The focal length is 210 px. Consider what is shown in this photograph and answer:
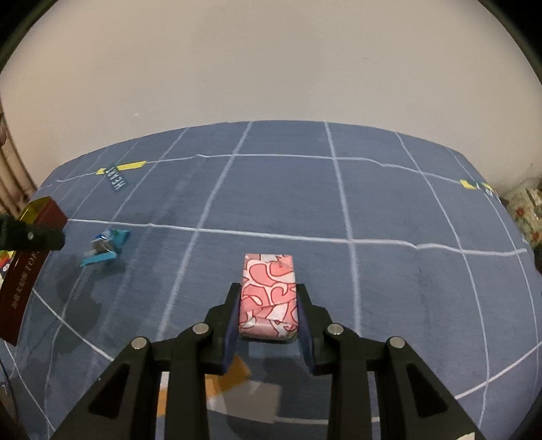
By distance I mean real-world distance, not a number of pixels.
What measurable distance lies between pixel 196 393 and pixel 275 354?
0.230 feet

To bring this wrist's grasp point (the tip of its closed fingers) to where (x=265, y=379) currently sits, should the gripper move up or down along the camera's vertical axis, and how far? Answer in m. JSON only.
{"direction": "down", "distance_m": 0.046}

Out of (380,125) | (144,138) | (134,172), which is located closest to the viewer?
(134,172)

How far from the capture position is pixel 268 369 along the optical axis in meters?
0.101

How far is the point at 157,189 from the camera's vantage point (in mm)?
222

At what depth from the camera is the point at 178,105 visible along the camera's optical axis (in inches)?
12.40

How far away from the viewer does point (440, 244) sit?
0.141 m

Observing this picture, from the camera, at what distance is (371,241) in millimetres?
152

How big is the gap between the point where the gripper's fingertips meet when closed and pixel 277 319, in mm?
32

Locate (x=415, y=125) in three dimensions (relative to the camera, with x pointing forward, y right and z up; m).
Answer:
(0.264, 0.265, 0.195)

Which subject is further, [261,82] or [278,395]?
[261,82]

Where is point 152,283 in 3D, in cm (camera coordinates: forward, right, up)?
(14.2, -8.9, -3.9)

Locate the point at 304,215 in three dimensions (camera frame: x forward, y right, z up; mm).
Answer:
(175, 31, 15)

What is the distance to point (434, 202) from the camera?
176mm

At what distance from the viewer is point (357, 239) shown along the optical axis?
15.4 centimetres

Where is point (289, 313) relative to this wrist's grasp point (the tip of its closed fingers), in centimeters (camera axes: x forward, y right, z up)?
(-2.9, 1.0, -0.4)

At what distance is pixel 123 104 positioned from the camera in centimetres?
30.6

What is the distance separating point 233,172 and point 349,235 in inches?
5.57

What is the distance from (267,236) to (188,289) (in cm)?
7.3

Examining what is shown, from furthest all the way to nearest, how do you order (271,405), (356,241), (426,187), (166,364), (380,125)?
(380,125) → (426,187) → (356,241) → (271,405) → (166,364)

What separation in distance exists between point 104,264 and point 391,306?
246mm

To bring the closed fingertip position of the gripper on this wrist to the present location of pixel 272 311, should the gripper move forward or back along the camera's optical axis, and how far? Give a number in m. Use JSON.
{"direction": "back", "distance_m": 0.029}

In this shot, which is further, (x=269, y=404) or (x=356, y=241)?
(x=356, y=241)

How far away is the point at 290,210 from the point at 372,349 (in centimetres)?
13.4

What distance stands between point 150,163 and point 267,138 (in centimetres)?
18.2

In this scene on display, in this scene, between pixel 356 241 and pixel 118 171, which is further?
pixel 118 171

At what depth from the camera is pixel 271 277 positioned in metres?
0.112
